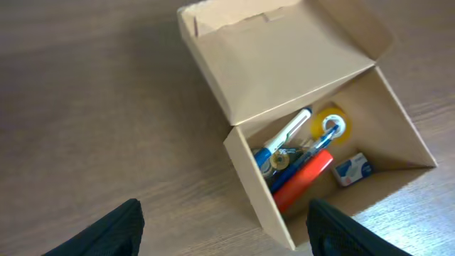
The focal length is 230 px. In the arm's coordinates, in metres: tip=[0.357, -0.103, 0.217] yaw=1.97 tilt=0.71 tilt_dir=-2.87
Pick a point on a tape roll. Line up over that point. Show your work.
Tape roll: pixel (332, 116)
Where the gripper would land: (209, 194)
Offset right in the image: about 0.180 m
Offset up in the image: about 0.111 m
Image right, in the arm's axes = (cos(yaw), sin(yaw)) = (cos(1.97), sin(1.97)) = (-0.389, 0.921)
Image up, in the arm's axes = (-sin(yaw), cos(yaw)) = (-0.921, -0.389)
Move = offset right * image right + offset up * image up = 0.180 * (-0.389, 0.921) + 0.111 * (-0.921, -0.389) = (-0.172, 0.123) m
Goal = tip + move = (0.357, -0.103) + (-0.172, 0.123) = (0.185, 0.020) m
Distance to move = sqrt((-0.172)^2 + 0.123^2) = 0.211 m
Lined up before the move (within 0.02 m)? 0.211 >= 0.02, so no
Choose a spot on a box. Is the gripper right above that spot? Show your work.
Box: pixel (286, 52)
Where the gripper would land: (209, 194)
Offset right in the image: about 0.087 m
Offset up in the image: about 0.166 m
Image right, in the arm's axes = (cos(yaw), sin(yaw)) = (cos(1.97), sin(1.97)) = (-0.389, 0.921)
Image up, in the arm's axes = (-sin(yaw), cos(yaw)) = (-0.921, -0.389)
Move = offset right * image right + offset up * image up = 0.087 * (-0.389, 0.921) + 0.166 * (-0.921, -0.389) = (-0.187, 0.016) m
Goal = tip + move = (0.357, -0.103) + (-0.187, 0.016) = (0.170, -0.087) m
Distance to move = sqrt((-0.187)^2 + 0.016^2) = 0.188 m
Lined up (within 0.02 m)? 0.188 >= 0.02, so no
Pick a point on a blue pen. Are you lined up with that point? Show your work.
Blue pen: pixel (324, 141)
Where the gripper would land: (209, 194)
Offset right in the image: about 0.159 m
Offset up in the image: about 0.072 m
Image right, in the arm's axes = (cos(yaw), sin(yaw)) = (cos(1.97), sin(1.97)) = (-0.389, 0.921)
Image up, in the arm's axes = (-sin(yaw), cos(yaw)) = (-0.921, -0.389)
Move = offset right * image right + offset up * image up = 0.159 * (-0.389, 0.921) + 0.072 * (-0.921, -0.389) = (-0.128, 0.118) m
Goal = tip + move = (0.357, -0.103) + (-0.128, 0.118) = (0.229, 0.015) m
Distance to move = sqrt((-0.128)^2 + 0.118^2) = 0.174 m
Lined up (within 0.02 m)? 0.174 >= 0.02, so no
